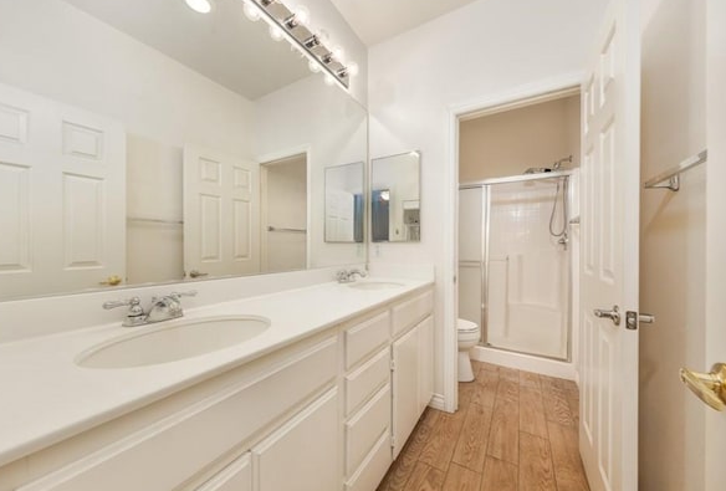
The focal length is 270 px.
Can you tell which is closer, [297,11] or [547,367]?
[297,11]

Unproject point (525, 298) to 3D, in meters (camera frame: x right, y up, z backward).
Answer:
(1.56, -0.52, -2.65)

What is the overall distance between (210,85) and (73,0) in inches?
15.8

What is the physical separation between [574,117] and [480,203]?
1006 mm

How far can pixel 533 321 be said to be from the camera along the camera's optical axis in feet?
8.40

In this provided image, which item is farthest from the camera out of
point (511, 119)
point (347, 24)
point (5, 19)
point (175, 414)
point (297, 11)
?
point (511, 119)

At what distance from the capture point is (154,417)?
441 mm

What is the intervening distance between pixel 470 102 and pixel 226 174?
4.79 feet

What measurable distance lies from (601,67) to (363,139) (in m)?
1.36

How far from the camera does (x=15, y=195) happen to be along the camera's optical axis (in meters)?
0.69

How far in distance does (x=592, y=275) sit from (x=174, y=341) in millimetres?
1571

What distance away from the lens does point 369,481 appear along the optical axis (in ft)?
3.43

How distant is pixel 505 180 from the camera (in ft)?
8.57

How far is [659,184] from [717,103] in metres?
0.70

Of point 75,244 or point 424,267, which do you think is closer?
point 75,244

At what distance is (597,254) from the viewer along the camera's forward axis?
108 centimetres

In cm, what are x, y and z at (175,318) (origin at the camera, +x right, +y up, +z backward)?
(-61, -24, -88)

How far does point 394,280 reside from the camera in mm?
1824

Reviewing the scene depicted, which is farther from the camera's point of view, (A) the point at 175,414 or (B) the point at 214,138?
(B) the point at 214,138

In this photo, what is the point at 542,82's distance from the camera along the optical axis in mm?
1520

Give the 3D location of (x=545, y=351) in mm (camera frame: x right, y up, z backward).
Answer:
(1603, -938, -2410)

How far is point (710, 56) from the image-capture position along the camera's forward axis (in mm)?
465

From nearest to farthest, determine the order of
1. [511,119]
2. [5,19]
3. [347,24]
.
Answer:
1. [5,19]
2. [347,24]
3. [511,119]
